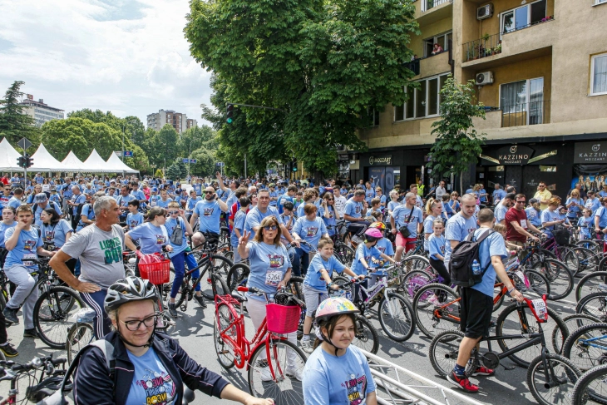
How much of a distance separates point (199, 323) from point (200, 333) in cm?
41

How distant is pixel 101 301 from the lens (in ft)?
13.8

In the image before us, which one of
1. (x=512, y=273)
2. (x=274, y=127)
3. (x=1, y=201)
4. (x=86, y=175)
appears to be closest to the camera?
(x=512, y=273)

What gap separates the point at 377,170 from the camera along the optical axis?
26.9 m

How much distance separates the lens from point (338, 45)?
20391mm

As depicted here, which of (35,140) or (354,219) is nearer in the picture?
(354,219)

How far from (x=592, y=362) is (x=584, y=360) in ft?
0.23

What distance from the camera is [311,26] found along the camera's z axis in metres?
19.5

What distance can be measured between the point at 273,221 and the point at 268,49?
1742cm

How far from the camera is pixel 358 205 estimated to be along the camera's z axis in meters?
11.6

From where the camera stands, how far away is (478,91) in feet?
67.2

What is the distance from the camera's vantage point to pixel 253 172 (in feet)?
101

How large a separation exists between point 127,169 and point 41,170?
878cm

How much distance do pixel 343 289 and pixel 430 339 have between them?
1677 millimetres

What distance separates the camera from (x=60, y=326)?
606 centimetres

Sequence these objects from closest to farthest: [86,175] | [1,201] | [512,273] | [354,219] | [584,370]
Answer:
[584,370]
[512,273]
[354,219]
[1,201]
[86,175]

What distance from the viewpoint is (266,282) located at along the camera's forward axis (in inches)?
193

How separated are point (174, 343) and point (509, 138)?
18.8 m

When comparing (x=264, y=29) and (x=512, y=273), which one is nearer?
(x=512, y=273)

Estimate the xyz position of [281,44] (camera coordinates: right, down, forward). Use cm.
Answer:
(-108, -777, 2045)

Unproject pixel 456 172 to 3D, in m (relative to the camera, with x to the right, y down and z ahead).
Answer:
(6.01, -1.17, 16.28)

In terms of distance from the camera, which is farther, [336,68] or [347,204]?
[336,68]

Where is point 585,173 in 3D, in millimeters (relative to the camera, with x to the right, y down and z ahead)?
(10722, -1105, 15789)
